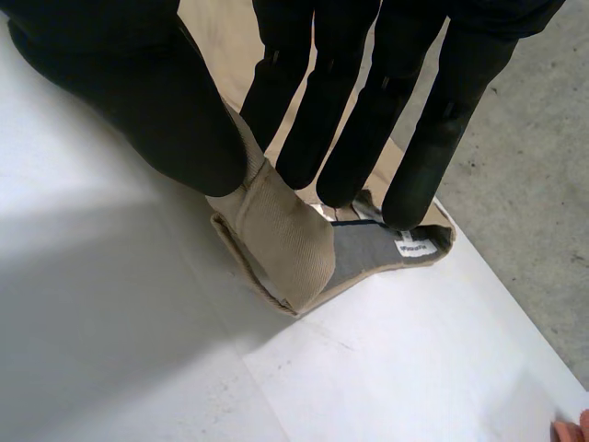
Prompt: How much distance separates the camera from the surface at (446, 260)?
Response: 451 mm

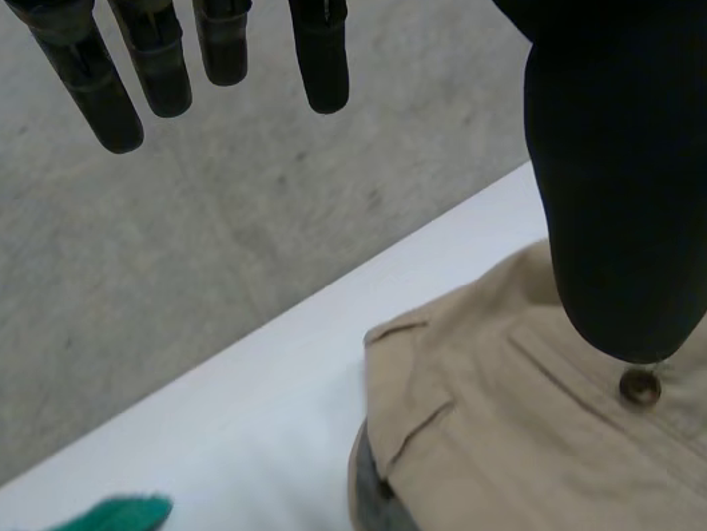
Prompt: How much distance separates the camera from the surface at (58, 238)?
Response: 541 mm

